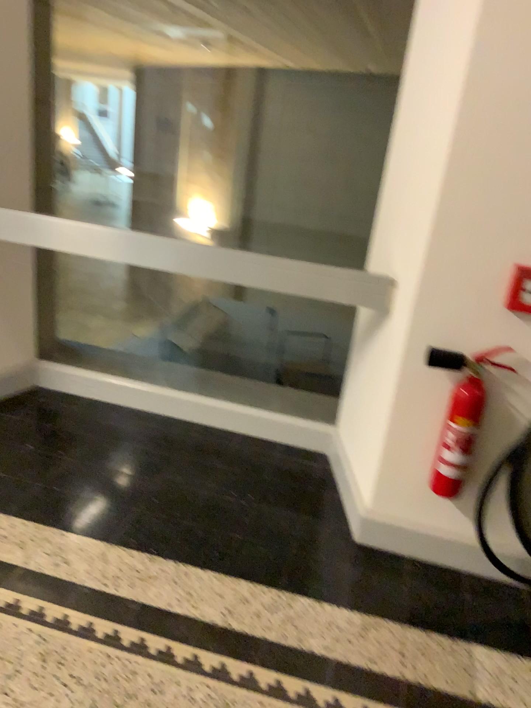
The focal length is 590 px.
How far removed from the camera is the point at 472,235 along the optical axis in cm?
177

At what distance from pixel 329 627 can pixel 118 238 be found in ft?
5.05

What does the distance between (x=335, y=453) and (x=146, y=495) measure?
83 cm

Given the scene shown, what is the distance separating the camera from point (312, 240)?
2486 mm

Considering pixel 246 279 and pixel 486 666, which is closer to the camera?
pixel 486 666

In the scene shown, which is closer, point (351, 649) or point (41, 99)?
point (351, 649)

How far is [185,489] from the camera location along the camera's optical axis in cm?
235

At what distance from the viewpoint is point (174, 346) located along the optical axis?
10.6ft

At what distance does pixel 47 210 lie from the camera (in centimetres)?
288

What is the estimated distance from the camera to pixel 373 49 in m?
2.17

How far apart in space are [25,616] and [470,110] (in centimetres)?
194

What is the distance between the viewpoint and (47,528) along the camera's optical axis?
205 centimetres

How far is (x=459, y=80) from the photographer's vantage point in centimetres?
164

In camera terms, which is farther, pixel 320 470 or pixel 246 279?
pixel 320 470

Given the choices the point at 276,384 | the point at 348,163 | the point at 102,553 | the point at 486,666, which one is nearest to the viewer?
the point at 486,666

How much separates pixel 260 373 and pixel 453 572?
134 cm

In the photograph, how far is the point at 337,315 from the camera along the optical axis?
2654 millimetres

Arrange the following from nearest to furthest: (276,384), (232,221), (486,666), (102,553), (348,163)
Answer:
(486,666), (102,553), (348,163), (232,221), (276,384)

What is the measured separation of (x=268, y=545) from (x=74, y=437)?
3.42ft

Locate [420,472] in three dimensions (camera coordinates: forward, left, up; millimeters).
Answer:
(2084, -546, -430)

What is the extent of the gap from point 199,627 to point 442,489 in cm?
89

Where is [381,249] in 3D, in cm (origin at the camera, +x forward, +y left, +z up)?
(209, -41, 37)

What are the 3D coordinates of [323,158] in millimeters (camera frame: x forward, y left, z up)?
(2361, -229, 782)
